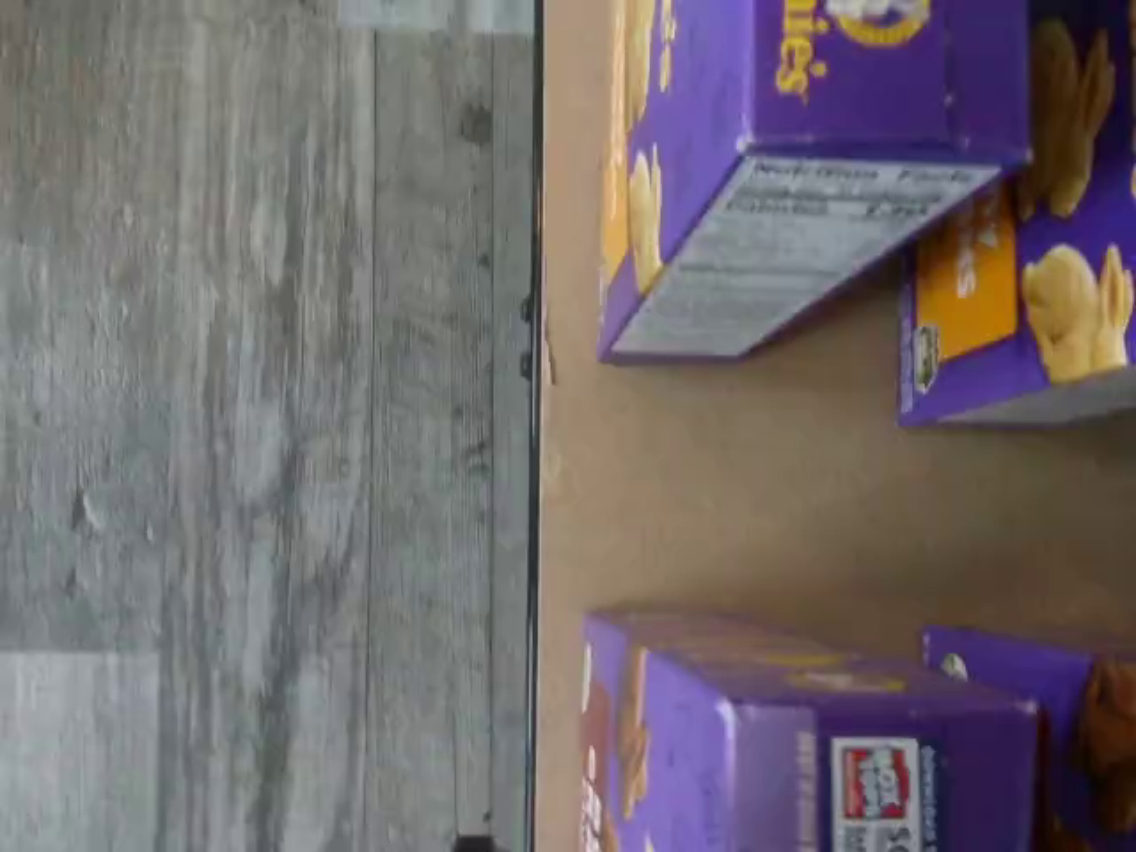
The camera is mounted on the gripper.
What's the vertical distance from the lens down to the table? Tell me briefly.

The camera is at 0.353 metres.

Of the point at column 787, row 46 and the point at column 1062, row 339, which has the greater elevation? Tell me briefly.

The point at column 787, row 46 is higher.

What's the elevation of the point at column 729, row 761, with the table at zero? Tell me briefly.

It's 0.200 metres up.

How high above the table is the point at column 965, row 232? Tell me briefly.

It's 0.053 metres up.

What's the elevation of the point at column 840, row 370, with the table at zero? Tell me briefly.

It's 0.000 metres up.

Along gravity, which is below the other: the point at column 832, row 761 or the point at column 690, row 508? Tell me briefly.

It's the point at column 690, row 508.

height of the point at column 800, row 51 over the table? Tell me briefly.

It's 0.198 metres up.

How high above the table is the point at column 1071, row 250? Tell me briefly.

It's 0.107 metres up.

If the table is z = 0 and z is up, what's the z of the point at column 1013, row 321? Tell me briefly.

Its height is 0.079 metres.

